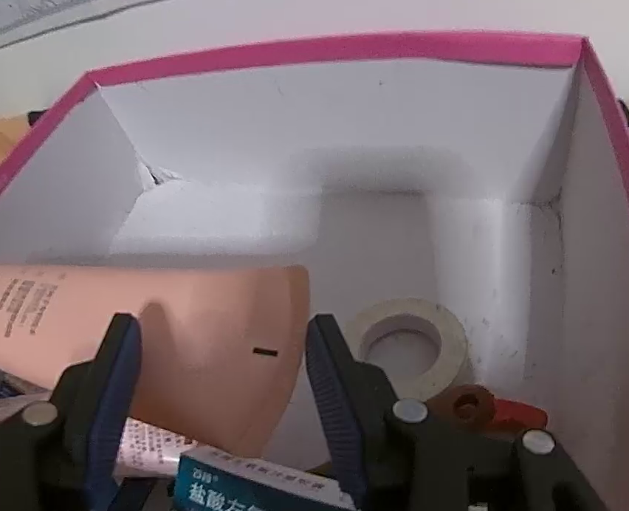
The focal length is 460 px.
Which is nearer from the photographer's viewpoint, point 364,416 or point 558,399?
point 364,416

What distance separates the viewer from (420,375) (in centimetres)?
19.9

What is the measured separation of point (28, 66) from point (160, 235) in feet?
0.810

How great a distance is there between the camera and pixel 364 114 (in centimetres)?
22.6

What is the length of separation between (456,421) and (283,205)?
17.6 centimetres

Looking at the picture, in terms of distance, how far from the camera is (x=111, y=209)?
0.963 ft

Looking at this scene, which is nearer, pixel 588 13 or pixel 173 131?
pixel 588 13

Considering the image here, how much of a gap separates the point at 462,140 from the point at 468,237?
5.1 centimetres

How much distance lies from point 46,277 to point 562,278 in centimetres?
23.2

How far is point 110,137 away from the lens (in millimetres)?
280

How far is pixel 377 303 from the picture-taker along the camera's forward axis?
0.216 metres

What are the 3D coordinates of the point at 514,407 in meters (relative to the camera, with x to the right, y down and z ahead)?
(0.083, 0.062, 0.165)

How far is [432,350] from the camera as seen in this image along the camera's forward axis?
8.05 inches

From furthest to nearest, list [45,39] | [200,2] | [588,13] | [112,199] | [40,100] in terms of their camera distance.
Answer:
[40,100] > [45,39] > [112,199] > [200,2] > [588,13]

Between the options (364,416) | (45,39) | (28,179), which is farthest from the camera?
(45,39)

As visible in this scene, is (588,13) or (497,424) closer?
(497,424)

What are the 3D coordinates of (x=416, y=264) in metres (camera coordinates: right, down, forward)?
(0.054, 0.005, 0.237)

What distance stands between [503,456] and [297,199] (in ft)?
0.745

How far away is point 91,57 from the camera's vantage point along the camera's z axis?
0.322m

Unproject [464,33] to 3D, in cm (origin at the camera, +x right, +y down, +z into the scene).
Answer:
(7.0, -9.3, 17.4)

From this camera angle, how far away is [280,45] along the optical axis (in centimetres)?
20.6

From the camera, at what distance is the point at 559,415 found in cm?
16.0

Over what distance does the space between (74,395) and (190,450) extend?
3.08 inches
